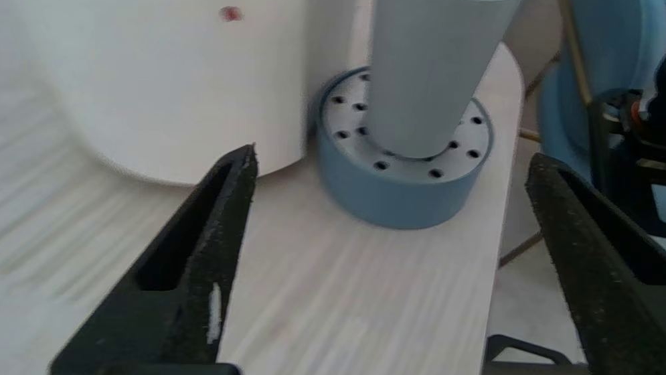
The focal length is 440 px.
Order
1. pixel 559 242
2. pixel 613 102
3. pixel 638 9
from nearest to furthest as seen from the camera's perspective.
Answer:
pixel 559 242
pixel 613 102
pixel 638 9

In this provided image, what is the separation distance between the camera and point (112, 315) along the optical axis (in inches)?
2.98

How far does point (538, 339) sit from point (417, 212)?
92.8cm

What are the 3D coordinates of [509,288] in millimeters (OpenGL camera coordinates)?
(454, -259, -1099)

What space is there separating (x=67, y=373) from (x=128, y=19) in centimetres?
19.1

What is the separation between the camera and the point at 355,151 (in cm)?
28.3

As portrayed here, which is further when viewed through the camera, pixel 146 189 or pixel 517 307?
pixel 517 307

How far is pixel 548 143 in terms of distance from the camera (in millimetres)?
948

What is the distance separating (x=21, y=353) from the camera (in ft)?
0.774

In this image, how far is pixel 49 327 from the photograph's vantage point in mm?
246

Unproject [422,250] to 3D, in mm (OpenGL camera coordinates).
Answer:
(61, -43, -293)

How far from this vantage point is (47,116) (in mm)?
347

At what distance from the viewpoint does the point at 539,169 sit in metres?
0.119

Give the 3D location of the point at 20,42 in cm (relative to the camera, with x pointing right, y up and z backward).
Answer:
(-28.6, 13.3, -40.5)

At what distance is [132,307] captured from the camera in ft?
0.253

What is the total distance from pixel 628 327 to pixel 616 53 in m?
0.736

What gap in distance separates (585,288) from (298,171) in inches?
9.76

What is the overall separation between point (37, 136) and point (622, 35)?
0.762 metres

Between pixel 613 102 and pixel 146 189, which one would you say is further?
pixel 613 102

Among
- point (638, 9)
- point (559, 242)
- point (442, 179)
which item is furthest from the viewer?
point (638, 9)

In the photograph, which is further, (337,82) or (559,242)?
(337,82)

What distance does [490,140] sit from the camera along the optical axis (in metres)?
0.297

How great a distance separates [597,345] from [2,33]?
51.7cm
